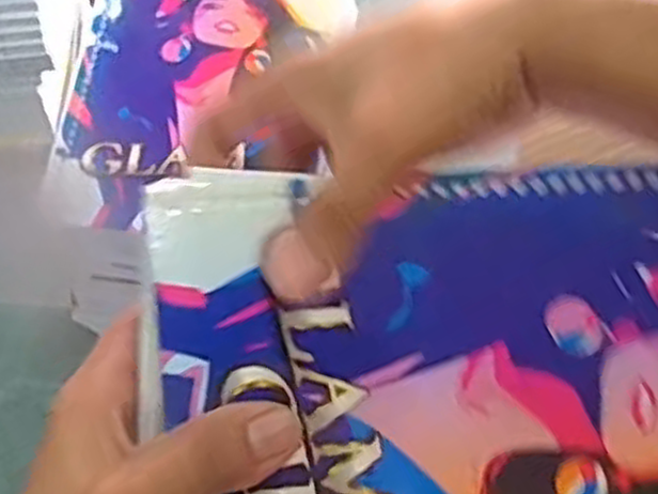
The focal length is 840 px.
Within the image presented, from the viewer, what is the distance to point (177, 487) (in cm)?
22.3

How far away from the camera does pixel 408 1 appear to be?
79.0cm

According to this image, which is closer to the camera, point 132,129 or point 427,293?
point 427,293

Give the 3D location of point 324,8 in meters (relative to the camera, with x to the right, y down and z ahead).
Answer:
(-0.003, -0.151, 0.545)

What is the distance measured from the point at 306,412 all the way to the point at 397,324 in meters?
0.039

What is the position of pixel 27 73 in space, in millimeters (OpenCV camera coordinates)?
(-154, -88, 436)

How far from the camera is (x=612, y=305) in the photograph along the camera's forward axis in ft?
0.897

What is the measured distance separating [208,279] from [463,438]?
92 mm

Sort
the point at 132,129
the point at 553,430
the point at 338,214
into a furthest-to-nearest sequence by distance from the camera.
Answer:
the point at 132,129
the point at 553,430
the point at 338,214

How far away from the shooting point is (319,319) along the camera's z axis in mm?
252

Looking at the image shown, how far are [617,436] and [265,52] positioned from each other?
33.8cm

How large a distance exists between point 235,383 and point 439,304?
0.219 ft

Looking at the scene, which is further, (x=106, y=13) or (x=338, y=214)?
(x=106, y=13)

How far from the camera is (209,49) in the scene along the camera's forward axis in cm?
52.1

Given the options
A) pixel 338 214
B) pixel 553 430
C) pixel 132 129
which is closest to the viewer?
pixel 338 214

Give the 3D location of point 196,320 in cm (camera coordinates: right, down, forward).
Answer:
(-3.9, 2.2, 24.5)

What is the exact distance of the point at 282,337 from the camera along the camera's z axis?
0.819 feet

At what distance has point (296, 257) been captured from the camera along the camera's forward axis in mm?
252

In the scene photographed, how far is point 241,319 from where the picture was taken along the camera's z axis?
24.8 cm

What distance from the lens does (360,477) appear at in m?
0.250

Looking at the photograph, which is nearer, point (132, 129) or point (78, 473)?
point (78, 473)

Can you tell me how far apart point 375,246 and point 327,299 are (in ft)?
0.072

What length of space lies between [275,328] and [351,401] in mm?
32
